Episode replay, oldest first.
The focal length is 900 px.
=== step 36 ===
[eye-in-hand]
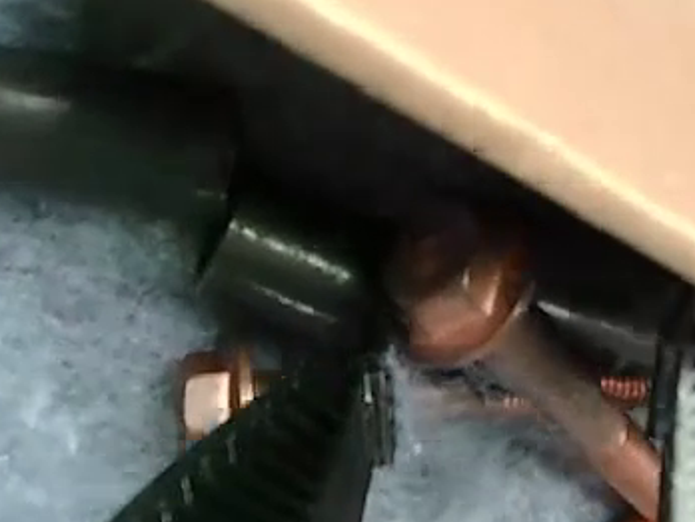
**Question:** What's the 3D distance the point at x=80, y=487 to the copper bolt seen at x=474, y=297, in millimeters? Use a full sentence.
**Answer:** The distance from the point at x=80, y=487 to the copper bolt seen at x=474, y=297 is 70 mm.

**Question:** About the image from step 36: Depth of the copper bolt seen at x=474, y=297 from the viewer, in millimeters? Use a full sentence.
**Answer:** Along the camera's viewing axis, the copper bolt seen at x=474, y=297 is 107 mm out.

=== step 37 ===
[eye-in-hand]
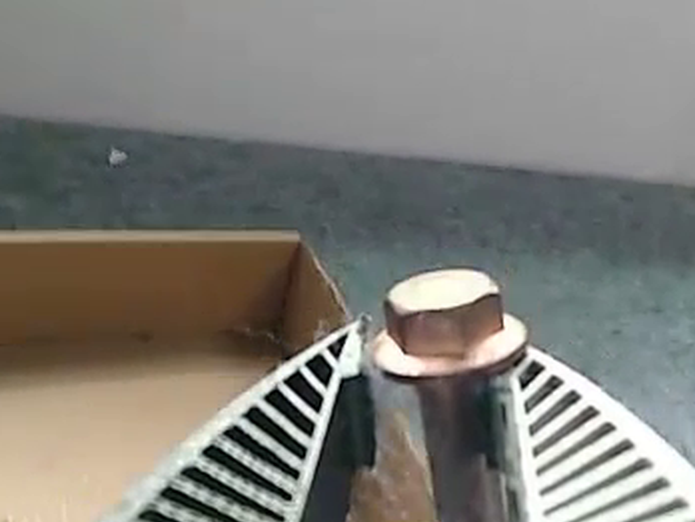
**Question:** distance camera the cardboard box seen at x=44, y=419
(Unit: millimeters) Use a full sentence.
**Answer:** The cardboard box seen at x=44, y=419 sits 323 mm from the camera.

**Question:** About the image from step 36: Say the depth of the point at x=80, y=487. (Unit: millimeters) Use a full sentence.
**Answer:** The distance between the camera and the point at x=80, y=487 comes out to 140 mm.

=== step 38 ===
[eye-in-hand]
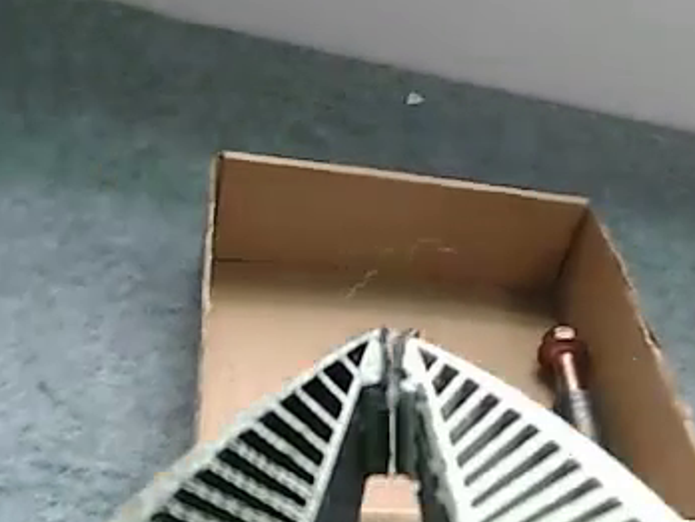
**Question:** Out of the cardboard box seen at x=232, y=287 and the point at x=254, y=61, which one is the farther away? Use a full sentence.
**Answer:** Of the cardboard box seen at x=232, y=287 and the point at x=254, y=61, the more distant from the viewpoint is the point at x=254, y=61.

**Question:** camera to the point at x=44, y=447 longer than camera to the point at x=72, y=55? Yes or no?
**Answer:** no

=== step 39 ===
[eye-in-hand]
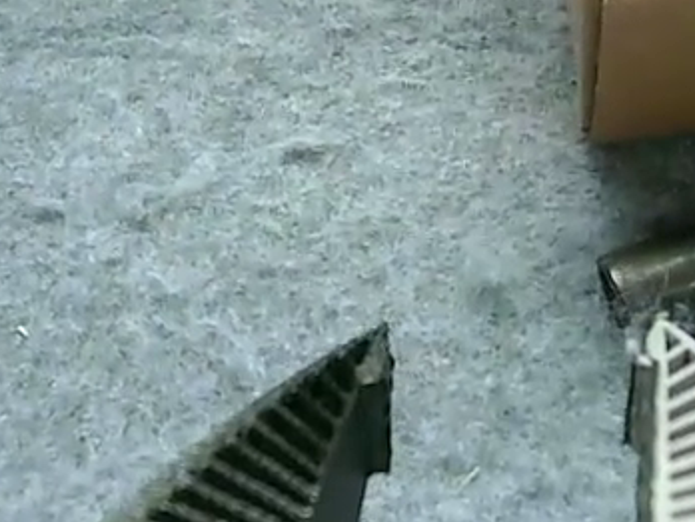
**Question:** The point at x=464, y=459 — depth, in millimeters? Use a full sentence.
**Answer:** The estimated depth of the point at x=464, y=459 from the camera is 165 mm.

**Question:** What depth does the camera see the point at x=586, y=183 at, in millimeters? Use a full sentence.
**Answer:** The image puts the point at x=586, y=183 at a depth of 176 mm.

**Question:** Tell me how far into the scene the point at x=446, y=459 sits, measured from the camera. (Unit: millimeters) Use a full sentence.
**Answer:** The point at x=446, y=459 sits 166 mm from the camera.

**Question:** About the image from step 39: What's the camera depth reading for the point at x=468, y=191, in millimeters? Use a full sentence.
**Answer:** The range from the camera to the point at x=468, y=191 is 182 mm.

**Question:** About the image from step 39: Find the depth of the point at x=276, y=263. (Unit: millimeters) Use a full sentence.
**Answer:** The estimated depth of the point at x=276, y=263 from the camera is 188 mm.

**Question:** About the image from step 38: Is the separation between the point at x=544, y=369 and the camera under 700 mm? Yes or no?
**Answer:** yes

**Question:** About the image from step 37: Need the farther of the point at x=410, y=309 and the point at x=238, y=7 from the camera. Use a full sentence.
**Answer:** Of the point at x=410, y=309 and the point at x=238, y=7, the one farther from the camera is the point at x=238, y=7.

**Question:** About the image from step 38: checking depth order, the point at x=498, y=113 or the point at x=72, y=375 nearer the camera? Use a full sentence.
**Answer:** Between the point at x=498, y=113 and the point at x=72, y=375, the one that comes first in depth is the point at x=72, y=375.

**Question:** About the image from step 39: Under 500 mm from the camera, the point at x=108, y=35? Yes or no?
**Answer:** yes

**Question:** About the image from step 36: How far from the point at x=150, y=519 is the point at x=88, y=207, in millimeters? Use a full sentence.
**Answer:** The Euclidean distance from the point at x=88, y=207 to the point at x=150, y=519 measures 51 mm.

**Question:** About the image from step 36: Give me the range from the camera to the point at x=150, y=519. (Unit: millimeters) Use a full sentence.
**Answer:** Relative to the camera, the point at x=150, y=519 sits at a depth of 93 mm.

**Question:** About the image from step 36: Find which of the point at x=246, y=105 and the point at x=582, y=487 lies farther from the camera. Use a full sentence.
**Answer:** In terms of distance to the camera, between the point at x=246, y=105 and the point at x=582, y=487 the larger belongs to the point at x=582, y=487.

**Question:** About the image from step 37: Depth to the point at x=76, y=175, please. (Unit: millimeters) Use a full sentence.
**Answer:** The depth at the point at x=76, y=175 is 447 mm.

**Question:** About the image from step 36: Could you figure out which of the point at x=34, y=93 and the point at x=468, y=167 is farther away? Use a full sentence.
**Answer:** Of the two, the point at x=34, y=93 and the point at x=468, y=167, the farther is the point at x=468, y=167.

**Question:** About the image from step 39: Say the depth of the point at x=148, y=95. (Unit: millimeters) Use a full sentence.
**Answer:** The z-distance from the camera to the point at x=148, y=95 is 211 mm.

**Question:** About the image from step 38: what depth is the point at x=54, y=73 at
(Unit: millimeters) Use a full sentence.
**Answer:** The point at x=54, y=73 appears at a camera distance of 430 mm.

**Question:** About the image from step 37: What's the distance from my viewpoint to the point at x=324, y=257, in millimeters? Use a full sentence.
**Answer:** As far as I can tell, the point at x=324, y=257 is 440 mm from the camera.

